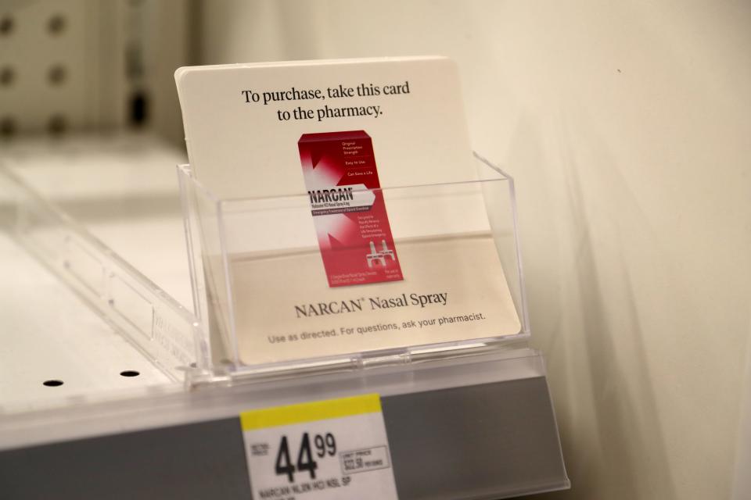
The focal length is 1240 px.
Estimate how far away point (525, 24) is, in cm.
46.9
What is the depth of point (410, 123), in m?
0.432
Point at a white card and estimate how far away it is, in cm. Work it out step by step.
Location: (269, 138)
Edge pixels: (185, 124), (464, 117)
Size in pixels = sqrt((464 - 185)**2 + (124 - 117)**2) = 279 px
Physical size ~ 9.6 cm
Distance from the camera = focal length * physical size / size in pixels = 1240 * 9.6 / 279 = 42.7 cm
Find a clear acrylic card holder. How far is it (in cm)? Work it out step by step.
Location: (293, 280)
Edge pixels: (195, 289), (521, 270)
Size in pixels = sqrt((521 - 195)**2 + (289 - 270)**2) = 327 px
Physical size ~ 10.5 cm
Distance from the camera = focal length * physical size / size in pixels = 1240 * 10.5 / 327 = 39.8 cm
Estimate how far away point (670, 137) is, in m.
0.398
